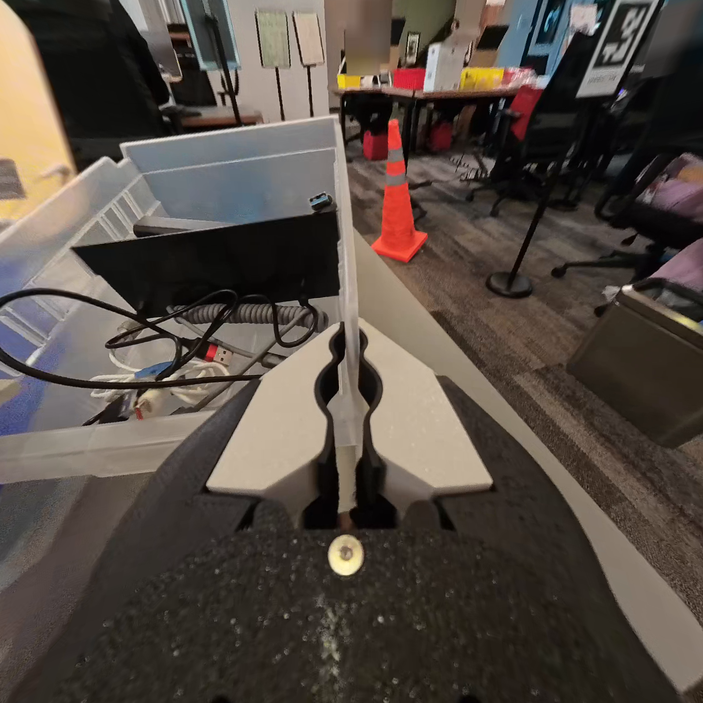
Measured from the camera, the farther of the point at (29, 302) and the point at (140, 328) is the point at (140, 328).
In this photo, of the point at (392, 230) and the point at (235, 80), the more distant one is the point at (235, 80).
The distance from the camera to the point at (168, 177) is 303 millimeters.
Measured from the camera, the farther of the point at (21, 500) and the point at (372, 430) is the point at (21, 500).
